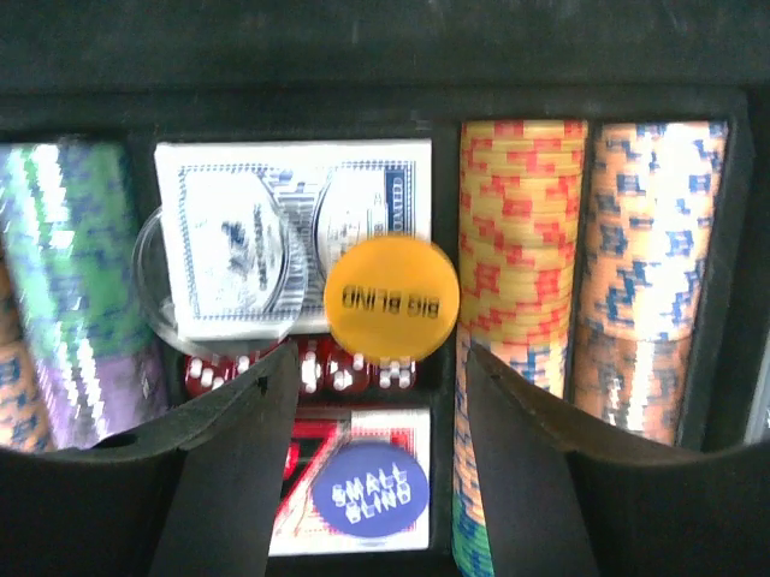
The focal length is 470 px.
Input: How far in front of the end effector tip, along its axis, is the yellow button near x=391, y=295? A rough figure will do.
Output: The approach depth from the fingertips to the yellow button near x=391, y=295 is about 0.02 metres.
